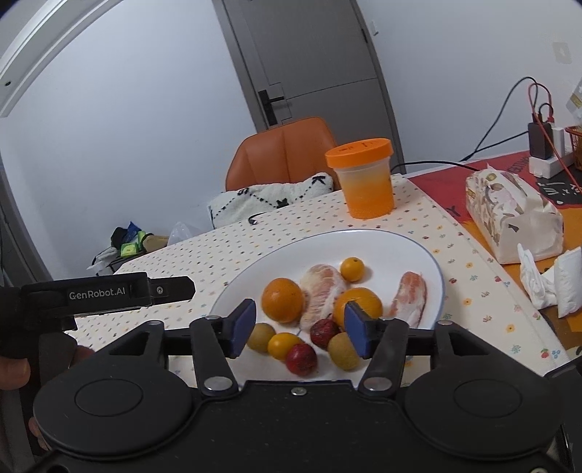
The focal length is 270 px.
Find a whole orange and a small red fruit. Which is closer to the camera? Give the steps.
Whole orange: at (282, 299), depth ≈ 23.3 cm
Small red fruit: at (302, 358), depth ≈ 18.2 cm
Depths: 18.2 < 23.3
Closer: small red fruit
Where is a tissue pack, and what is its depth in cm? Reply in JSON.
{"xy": [510, 212], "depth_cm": 19.9}
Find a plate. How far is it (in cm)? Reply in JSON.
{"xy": [386, 253], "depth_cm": 25.9}
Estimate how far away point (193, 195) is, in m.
1.75
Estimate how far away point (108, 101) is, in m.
1.40
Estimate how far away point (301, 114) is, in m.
1.56
